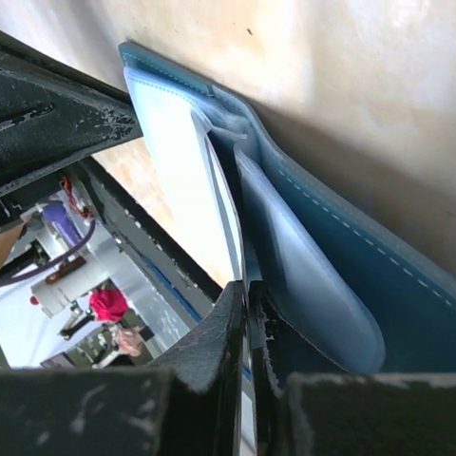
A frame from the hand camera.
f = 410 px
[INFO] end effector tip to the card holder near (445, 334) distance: 0.07 m
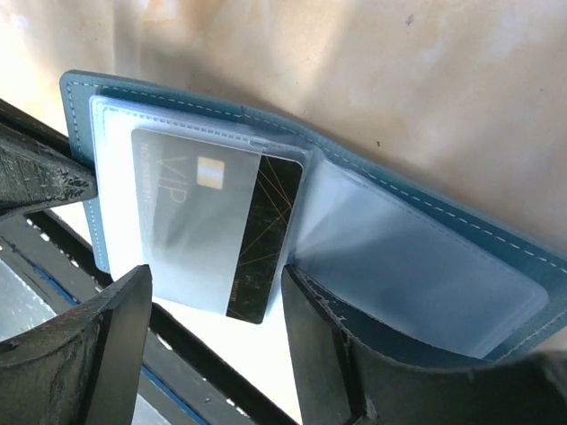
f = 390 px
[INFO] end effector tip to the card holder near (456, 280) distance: 0.08 m
